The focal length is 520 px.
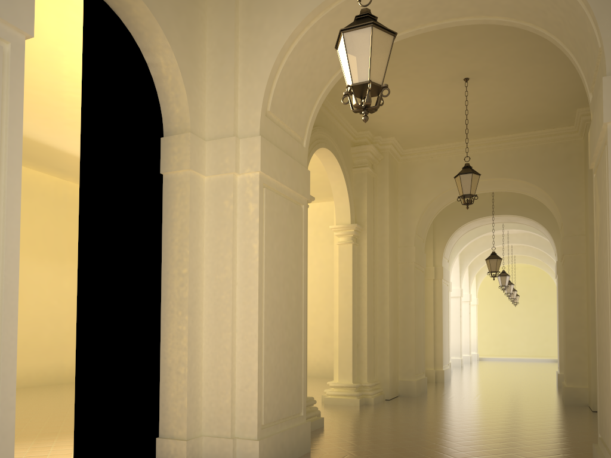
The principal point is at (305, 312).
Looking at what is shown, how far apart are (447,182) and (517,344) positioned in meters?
27.1

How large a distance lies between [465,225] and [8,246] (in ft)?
54.8

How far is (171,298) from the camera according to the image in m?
6.16

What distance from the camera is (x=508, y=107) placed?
37.2ft

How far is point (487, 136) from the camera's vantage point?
13022 mm

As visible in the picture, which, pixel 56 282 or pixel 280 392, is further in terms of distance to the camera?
pixel 56 282

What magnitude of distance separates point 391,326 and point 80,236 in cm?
937

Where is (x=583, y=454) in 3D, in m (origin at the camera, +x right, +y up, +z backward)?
(3.84, -1.97, -7.21)

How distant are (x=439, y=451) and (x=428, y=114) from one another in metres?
7.81

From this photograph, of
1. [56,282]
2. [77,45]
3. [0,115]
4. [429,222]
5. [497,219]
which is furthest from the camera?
[497,219]

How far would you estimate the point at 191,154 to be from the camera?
6.10 meters

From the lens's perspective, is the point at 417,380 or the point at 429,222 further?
the point at 429,222

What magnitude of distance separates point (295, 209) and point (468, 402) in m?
7.74

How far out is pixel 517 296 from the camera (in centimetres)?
3080

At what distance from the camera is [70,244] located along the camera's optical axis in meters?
17.4

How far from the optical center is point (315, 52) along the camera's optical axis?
662cm

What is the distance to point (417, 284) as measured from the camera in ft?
46.9

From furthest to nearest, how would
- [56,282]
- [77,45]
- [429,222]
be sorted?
[56,282] > [429,222] > [77,45]

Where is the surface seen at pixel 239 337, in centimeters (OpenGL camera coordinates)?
(-79, -30, -622)

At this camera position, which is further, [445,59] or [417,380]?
[417,380]

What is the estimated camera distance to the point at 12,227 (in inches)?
129

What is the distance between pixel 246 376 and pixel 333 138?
7165 millimetres

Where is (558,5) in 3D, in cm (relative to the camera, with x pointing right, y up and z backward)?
(265, 321, -546)
